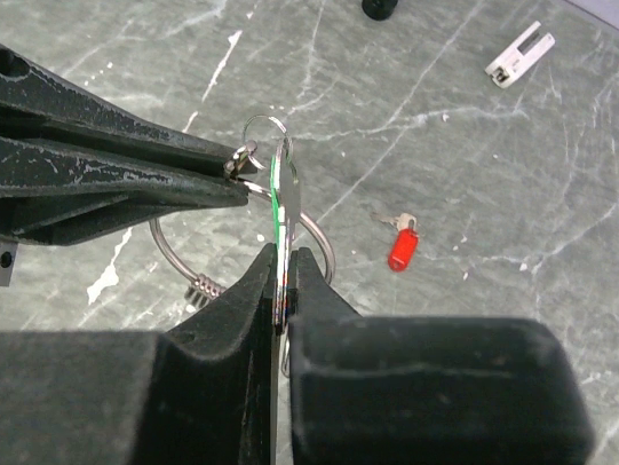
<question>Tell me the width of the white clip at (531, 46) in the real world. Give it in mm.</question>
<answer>roughly 37 mm</answer>
